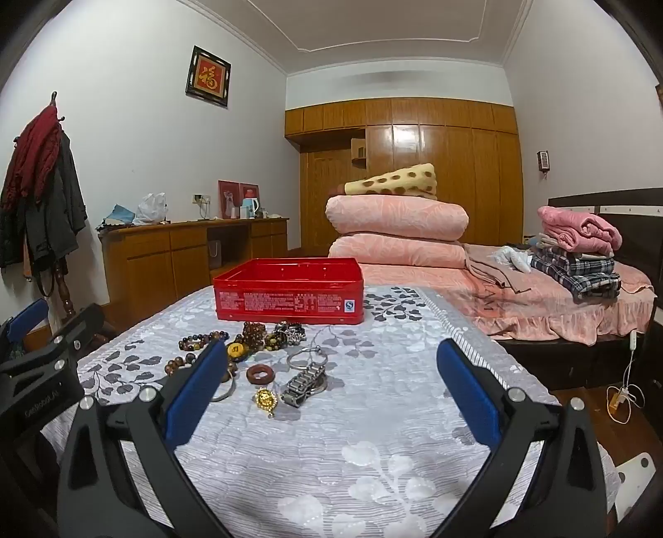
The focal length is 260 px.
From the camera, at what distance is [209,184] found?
2.356m

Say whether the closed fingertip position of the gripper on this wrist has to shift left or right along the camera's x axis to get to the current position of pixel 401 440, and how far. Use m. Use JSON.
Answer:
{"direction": "right", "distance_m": 0.051}

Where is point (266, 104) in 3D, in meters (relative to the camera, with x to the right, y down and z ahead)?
(-0.970, -2.439, 3.041)

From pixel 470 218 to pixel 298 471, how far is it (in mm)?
3570

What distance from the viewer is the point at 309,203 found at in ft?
13.879

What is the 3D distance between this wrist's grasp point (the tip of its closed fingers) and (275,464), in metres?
0.106

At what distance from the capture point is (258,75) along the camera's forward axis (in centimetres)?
270.7

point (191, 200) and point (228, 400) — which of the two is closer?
point (228, 400)

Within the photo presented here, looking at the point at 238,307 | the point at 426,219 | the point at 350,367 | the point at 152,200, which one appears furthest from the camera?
the point at 152,200

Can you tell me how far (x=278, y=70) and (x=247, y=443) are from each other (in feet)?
15.021

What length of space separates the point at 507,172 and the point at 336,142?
2.750 metres

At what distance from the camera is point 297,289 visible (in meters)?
0.378

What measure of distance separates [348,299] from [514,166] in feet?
12.253

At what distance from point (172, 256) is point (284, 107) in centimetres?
325.3

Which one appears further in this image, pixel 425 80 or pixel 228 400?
pixel 425 80

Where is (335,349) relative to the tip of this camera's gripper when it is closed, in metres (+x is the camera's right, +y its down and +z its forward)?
(0.002, 0.062, 0.184)

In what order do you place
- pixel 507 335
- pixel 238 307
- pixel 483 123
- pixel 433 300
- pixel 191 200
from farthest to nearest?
1. pixel 483 123
2. pixel 191 200
3. pixel 507 335
4. pixel 433 300
5. pixel 238 307

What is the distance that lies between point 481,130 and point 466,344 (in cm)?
371.6

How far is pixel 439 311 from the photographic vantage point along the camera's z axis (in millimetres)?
424

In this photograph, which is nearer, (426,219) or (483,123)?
(426,219)

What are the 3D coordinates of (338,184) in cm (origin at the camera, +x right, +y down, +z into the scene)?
(9.7, -141.6, 398.9)

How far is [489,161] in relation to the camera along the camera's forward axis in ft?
9.127

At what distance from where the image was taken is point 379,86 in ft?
9.969

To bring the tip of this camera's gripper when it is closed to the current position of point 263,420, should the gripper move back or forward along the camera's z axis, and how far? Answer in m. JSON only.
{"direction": "forward", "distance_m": 0.053}

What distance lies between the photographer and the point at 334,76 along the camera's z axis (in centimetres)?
319.1

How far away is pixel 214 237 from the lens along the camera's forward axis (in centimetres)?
215.8

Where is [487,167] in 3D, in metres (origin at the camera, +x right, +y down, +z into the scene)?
(2.119, -1.433, 2.817)
